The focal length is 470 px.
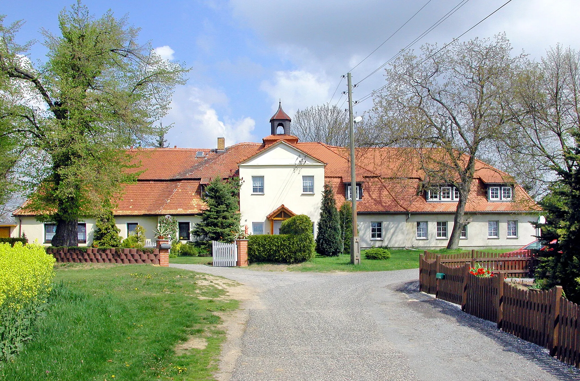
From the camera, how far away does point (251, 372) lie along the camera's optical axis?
724cm

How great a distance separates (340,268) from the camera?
2289 centimetres

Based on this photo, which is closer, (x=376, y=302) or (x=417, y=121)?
(x=376, y=302)

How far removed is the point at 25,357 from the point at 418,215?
30647 mm

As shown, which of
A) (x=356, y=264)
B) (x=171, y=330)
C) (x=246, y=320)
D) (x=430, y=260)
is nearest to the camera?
(x=171, y=330)

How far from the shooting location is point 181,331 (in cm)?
927

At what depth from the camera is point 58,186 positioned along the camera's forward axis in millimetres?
22500

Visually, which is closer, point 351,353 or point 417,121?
point 351,353

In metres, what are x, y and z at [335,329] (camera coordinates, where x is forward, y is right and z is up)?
(10.18, 0.98, -3.01)

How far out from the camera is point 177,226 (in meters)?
32.1

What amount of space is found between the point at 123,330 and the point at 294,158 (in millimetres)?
24793

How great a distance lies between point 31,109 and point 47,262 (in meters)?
16.6

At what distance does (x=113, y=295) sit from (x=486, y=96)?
25.1 meters

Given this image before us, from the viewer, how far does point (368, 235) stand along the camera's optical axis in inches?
1329

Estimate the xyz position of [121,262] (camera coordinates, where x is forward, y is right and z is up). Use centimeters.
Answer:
(2200, -787, -334)

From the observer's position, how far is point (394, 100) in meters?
29.9

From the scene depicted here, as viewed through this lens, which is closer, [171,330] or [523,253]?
[171,330]

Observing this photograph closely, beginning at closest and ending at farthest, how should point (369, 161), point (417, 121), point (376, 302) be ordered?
point (376, 302), point (417, 121), point (369, 161)

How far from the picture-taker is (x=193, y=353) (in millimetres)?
8047

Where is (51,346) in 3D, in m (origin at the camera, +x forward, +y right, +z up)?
(7.33, -3.70, -2.42)

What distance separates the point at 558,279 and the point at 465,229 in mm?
25321

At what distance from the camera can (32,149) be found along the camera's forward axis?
22.1m

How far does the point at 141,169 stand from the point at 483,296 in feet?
101
